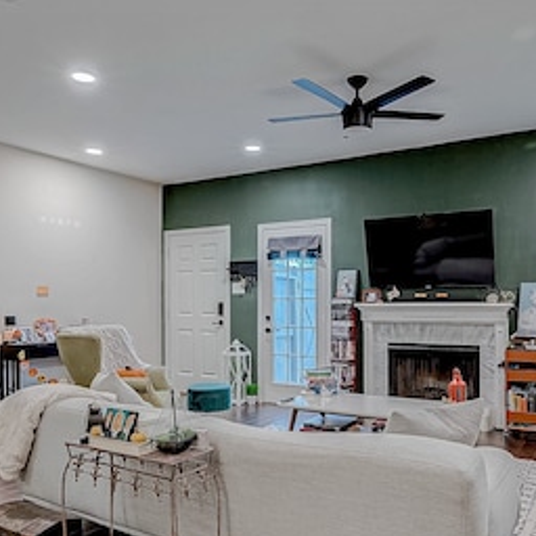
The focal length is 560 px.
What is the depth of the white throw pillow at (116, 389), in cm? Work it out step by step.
Edge pixels: (94, 377), (149, 404)
Real size ≈ 32.7 cm
Size in the image = √((149 − 94)² + (404 − 377)²) = 61 px
Distance from the camera = focal length × real size ÷ size in the image = 560 × 32.7 ÷ 61 = 300.2 cm
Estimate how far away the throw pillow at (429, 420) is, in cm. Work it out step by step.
Edge pixels: (392, 412), (483, 426)
Real size ≈ 35.0 cm
Size in the image = √((483 − 392)² + (426 − 412)²) = 92 px
Distance from the camera = focal length × real size ÷ size in the image = 560 × 35.0 ÷ 92 = 213.0 cm
